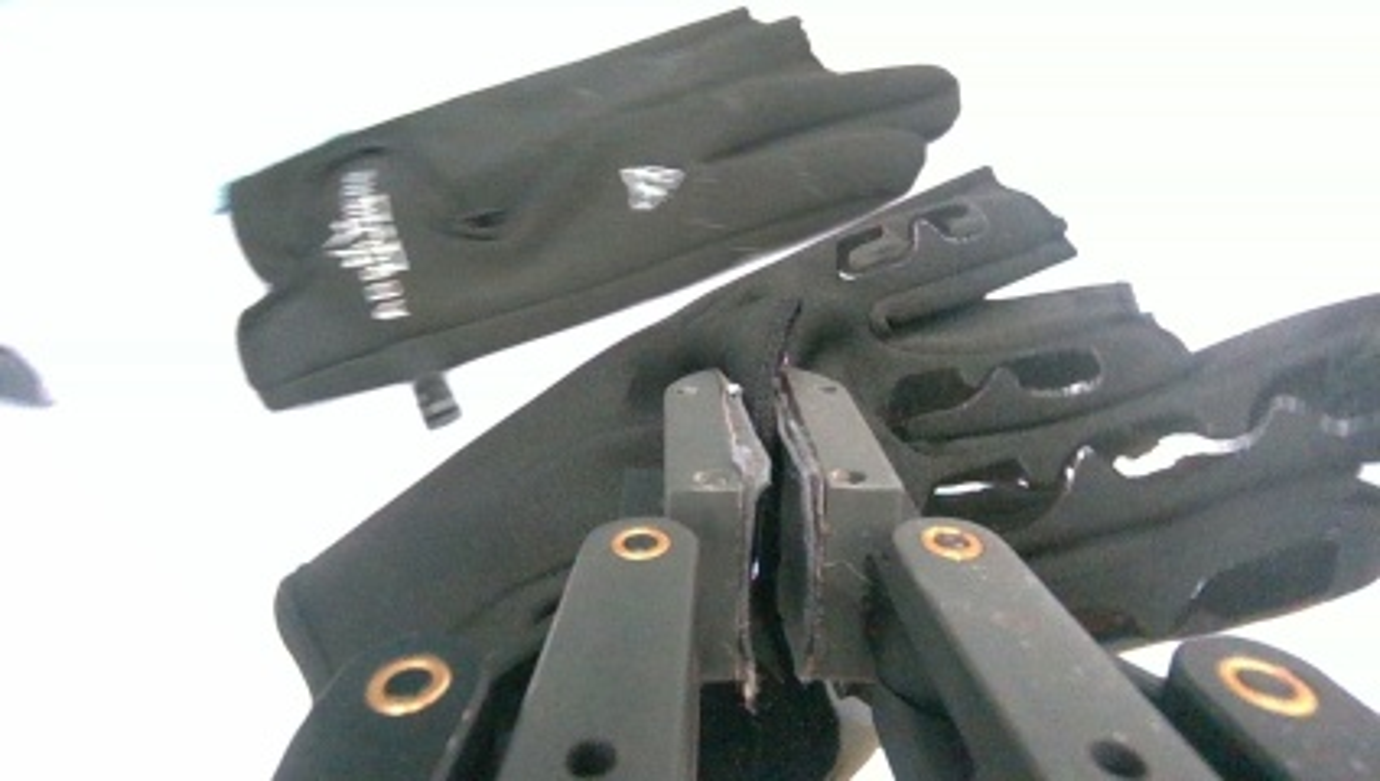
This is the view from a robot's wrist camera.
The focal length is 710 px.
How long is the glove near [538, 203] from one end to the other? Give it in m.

0.208 m, roughly.

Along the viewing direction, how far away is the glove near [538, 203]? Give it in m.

Approximately 0.198 m.

